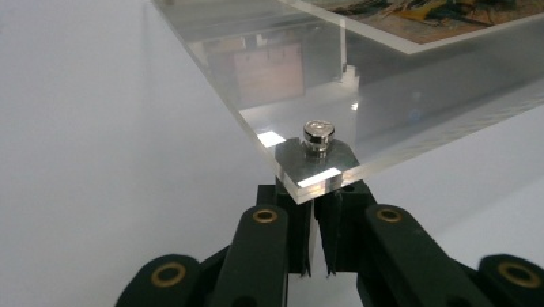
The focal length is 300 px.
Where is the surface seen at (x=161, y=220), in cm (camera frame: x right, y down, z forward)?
(-4.8, 2.9, 12.9)

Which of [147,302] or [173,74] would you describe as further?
[173,74]

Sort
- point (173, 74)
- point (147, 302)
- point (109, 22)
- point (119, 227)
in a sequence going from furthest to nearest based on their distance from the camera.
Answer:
point (109, 22), point (173, 74), point (119, 227), point (147, 302)

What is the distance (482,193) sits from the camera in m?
0.150

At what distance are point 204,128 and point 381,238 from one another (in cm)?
12.2

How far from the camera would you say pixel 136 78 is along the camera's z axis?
0.185 meters

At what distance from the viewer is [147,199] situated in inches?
5.30

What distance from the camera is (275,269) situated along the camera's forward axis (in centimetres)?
5.4

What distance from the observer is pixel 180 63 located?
19.6 centimetres

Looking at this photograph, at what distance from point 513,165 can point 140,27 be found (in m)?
0.260

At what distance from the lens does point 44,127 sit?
0.511 feet

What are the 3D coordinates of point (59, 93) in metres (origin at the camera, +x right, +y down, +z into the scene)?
(-0.123, -0.035, 0.172)

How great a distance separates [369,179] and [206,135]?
8.9 cm

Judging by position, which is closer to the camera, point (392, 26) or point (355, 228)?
point (355, 228)

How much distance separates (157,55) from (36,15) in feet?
0.337

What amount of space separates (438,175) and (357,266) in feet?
0.336

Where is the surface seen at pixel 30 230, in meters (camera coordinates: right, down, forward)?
(-0.099, 0.032, 0.123)

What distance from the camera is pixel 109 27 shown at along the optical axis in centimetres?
21.5

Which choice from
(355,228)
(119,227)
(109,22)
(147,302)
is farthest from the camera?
(109,22)

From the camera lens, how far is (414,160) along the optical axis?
160 mm

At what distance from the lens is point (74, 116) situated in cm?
16.2

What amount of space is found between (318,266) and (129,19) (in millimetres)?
224

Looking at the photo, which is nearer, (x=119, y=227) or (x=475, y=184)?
(x=119, y=227)
